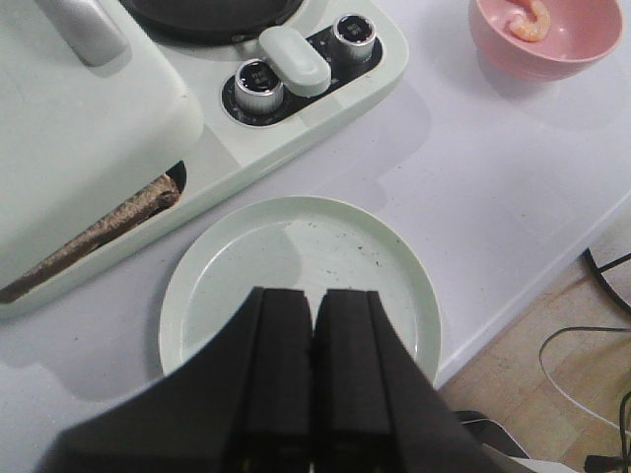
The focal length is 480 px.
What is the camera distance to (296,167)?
0.391 metres

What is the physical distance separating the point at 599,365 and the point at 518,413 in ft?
0.841

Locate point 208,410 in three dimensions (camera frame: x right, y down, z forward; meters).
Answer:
(-0.015, 0.028, 0.070)

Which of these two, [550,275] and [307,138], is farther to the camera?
[550,275]

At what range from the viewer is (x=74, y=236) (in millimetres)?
254

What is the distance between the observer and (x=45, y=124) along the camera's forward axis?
241 millimetres

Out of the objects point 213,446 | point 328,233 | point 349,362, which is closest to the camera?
point 213,446

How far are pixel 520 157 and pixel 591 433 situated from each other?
38.78 inches

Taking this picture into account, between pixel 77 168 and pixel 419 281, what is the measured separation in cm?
22.9

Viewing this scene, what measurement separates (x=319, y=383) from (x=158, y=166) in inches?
7.85

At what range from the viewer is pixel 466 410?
1.085m

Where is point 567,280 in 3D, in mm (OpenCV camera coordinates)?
(654, 171, 1270)

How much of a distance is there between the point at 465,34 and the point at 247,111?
0.267 metres

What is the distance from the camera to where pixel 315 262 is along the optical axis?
1.156ft

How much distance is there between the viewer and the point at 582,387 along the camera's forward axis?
3.779 ft

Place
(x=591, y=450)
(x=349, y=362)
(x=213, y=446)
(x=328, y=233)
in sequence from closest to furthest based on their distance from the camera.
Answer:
(x=213, y=446), (x=349, y=362), (x=328, y=233), (x=591, y=450)

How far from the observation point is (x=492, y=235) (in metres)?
0.386

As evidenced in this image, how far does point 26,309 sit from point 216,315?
111 millimetres

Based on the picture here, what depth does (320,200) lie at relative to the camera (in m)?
0.357

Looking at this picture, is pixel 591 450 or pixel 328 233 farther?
pixel 591 450

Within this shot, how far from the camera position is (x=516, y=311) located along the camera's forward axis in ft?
1.189

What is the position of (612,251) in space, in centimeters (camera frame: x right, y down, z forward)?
(79.9, 10.0, 131.4)

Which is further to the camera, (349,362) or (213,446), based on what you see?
(349,362)
